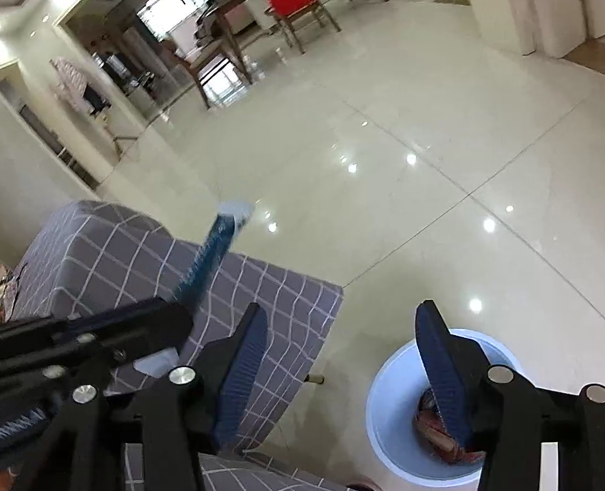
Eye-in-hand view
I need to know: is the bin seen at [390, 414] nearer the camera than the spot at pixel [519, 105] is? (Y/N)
Y.
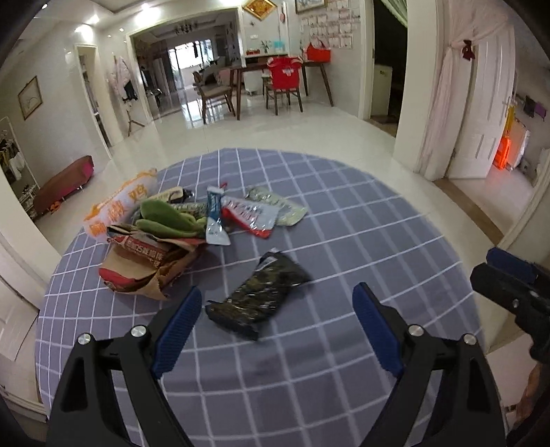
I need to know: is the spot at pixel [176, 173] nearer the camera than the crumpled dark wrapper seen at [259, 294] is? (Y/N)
N.
